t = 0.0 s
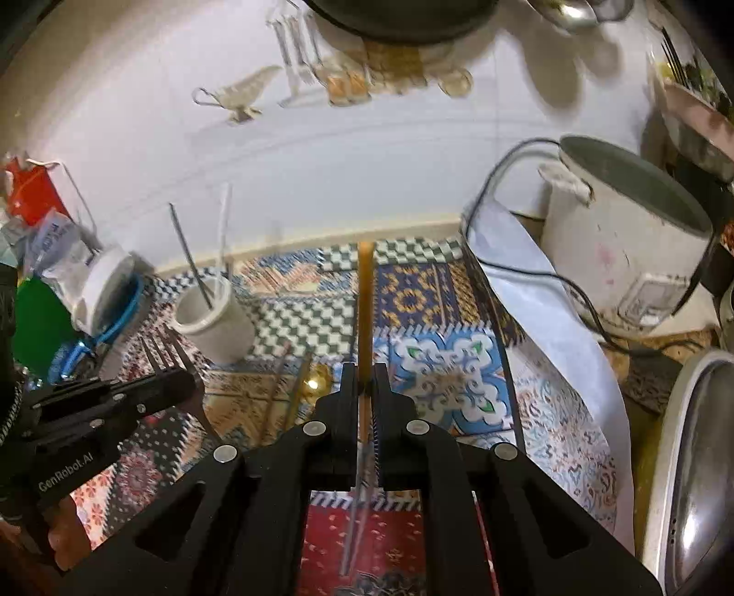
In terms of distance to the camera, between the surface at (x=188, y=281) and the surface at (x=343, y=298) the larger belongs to the surface at (x=188, y=281).
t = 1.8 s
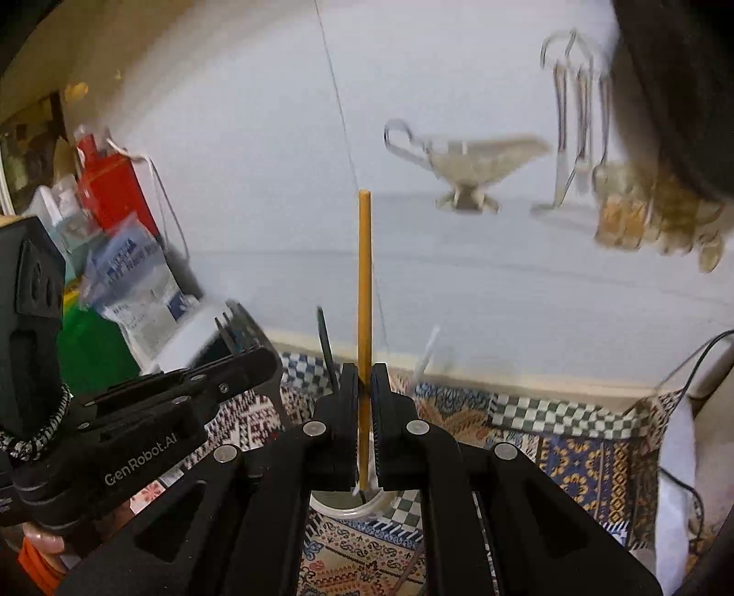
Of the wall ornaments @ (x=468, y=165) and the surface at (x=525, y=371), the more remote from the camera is the surface at (x=525, y=371).
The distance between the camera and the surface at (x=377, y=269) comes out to 292 mm.
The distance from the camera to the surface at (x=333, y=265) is 312 mm.
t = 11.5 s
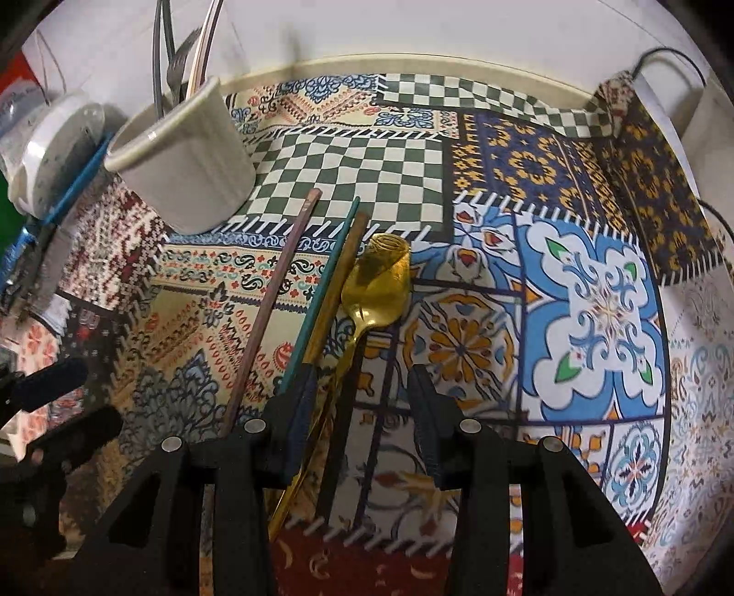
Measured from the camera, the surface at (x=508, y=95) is 197 mm away.
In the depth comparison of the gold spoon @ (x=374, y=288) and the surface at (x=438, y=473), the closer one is the surface at (x=438, y=473).
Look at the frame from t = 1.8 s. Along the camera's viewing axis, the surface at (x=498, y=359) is 302 mm out.
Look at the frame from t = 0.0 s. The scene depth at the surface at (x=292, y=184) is 379 mm.
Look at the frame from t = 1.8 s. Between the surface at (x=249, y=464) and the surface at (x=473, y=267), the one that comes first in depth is the surface at (x=249, y=464).
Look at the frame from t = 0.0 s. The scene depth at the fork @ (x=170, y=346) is 389 mm.
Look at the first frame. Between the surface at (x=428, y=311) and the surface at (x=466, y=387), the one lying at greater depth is the surface at (x=428, y=311).
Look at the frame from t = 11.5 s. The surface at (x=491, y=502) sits 48 mm from the camera.
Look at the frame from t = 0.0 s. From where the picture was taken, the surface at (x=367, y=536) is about 192 mm away.
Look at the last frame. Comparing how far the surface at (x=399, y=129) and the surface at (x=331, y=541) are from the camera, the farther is the surface at (x=399, y=129).
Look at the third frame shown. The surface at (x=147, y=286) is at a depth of 170 mm.
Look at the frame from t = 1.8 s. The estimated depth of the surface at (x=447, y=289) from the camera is 271 mm.
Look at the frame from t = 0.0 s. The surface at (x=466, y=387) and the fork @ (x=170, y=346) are 440 mm apart.
